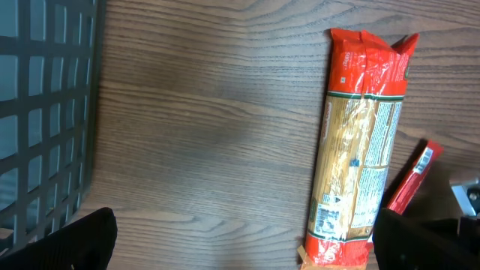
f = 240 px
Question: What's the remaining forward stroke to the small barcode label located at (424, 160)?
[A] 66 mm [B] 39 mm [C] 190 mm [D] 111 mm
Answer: C

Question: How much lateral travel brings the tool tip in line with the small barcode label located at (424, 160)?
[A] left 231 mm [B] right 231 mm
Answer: B

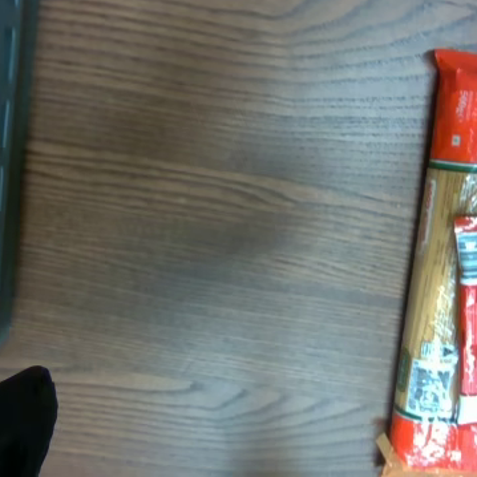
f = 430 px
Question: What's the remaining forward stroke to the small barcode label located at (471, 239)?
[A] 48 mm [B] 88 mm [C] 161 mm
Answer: C

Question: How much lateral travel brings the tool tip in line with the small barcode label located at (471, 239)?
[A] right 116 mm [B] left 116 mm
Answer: A

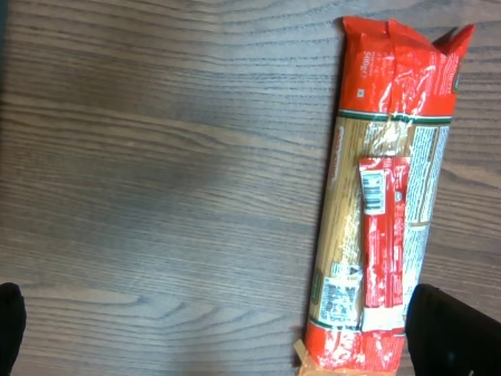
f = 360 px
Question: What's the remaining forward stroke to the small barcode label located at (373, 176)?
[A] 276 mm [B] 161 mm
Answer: B

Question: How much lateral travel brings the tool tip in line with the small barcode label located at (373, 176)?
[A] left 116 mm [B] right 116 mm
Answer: B

